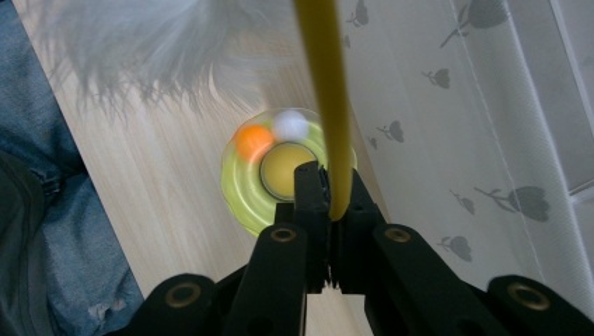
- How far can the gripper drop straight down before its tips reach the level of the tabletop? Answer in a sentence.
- The tips are 20.4 cm up.
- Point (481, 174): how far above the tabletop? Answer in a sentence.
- Its height is 15.9 cm.
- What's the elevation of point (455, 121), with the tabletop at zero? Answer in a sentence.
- It's 15.3 cm up.
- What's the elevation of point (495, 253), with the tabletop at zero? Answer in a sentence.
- Its height is 15.0 cm.
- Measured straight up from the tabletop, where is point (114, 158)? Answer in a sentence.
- Its height is 0.0 cm.
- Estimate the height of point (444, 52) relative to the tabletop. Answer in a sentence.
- It's 16.1 cm up.
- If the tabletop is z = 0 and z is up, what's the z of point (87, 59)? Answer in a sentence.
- Its height is 0.0 cm.
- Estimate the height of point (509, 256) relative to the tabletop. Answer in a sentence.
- It's 16.1 cm up.
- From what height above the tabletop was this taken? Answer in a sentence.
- The camera is at 31.4 cm.
